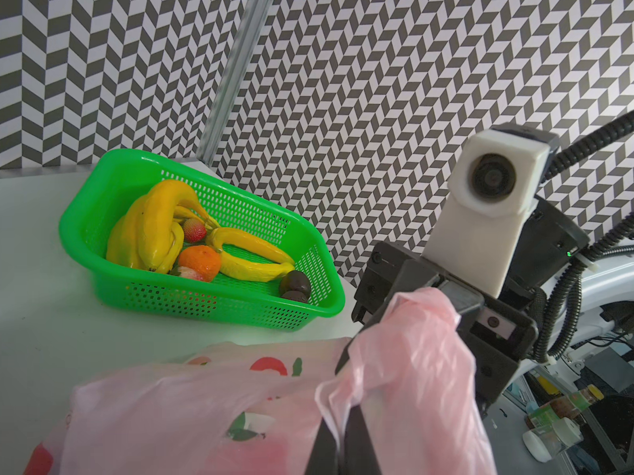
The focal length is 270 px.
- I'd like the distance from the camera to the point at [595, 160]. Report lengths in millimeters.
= 531
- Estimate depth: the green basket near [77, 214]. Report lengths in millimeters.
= 306
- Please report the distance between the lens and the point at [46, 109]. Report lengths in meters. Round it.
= 0.44
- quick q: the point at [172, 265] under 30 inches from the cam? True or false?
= True.
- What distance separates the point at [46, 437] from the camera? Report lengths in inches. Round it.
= 9
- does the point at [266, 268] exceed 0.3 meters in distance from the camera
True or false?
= True.
